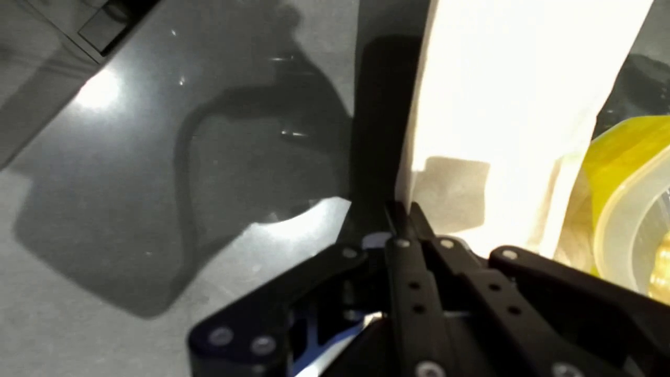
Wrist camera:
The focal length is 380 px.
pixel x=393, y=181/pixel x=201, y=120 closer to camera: pixel x=201, y=120
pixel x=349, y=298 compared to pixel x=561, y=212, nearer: pixel x=349, y=298
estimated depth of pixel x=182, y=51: 17.2 centimeters
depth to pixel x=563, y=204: 19.2 centimeters
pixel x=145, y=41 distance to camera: 16.8 centimeters
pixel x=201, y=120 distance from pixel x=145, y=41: 4.0 centimeters
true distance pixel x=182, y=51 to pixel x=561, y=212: 19.7 centimeters
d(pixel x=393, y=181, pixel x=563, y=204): 8.5 centimeters
